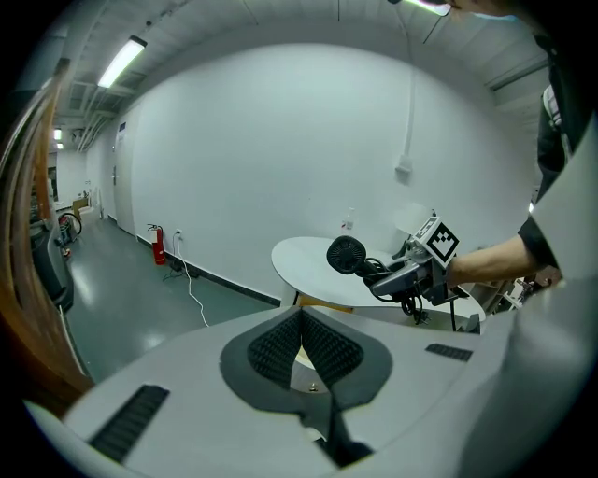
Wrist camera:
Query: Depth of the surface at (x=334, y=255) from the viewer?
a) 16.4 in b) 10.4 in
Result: b)
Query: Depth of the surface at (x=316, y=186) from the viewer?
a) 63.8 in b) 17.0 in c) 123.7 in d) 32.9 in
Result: d)
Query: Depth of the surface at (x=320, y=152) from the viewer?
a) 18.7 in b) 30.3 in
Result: b)
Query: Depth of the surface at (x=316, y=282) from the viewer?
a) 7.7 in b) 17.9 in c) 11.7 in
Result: b)
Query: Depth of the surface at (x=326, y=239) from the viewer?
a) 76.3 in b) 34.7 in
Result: b)
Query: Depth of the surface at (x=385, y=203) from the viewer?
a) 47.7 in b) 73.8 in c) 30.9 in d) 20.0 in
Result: c)
